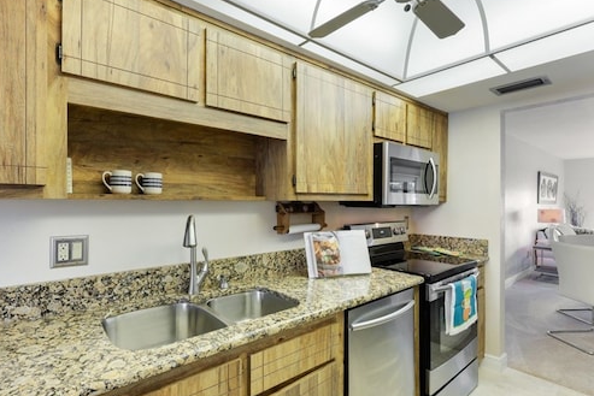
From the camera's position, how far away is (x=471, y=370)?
2.35 meters

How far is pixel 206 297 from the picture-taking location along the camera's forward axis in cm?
153

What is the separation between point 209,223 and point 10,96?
100 centimetres

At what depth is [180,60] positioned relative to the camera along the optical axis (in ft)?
4.25

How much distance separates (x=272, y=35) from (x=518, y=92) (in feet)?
6.25

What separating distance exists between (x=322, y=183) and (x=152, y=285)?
3.46 ft

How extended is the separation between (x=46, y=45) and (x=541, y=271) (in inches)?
289

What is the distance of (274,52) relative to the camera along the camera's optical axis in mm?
1641

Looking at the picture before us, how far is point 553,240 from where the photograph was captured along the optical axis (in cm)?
381

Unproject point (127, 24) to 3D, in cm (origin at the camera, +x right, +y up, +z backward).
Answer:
(-64, 65, -116)

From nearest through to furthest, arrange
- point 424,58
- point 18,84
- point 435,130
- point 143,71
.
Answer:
point 18,84 → point 143,71 → point 424,58 → point 435,130

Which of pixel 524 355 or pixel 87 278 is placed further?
pixel 524 355

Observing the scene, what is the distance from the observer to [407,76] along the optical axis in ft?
7.90

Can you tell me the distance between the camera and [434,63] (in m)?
2.28

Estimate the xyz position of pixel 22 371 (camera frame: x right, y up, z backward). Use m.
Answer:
(-0.75, -0.47, -0.83)

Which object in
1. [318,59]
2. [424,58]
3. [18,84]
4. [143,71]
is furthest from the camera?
[424,58]

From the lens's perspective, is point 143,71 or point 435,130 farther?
point 435,130

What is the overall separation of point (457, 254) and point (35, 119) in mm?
2929

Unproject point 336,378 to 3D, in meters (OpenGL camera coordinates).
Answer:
(0.18, -0.84, -1.47)

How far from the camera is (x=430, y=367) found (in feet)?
6.34

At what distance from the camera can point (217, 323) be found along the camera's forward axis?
4.40ft

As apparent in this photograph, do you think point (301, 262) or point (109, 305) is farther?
point (301, 262)

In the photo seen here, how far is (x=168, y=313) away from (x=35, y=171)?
805 mm
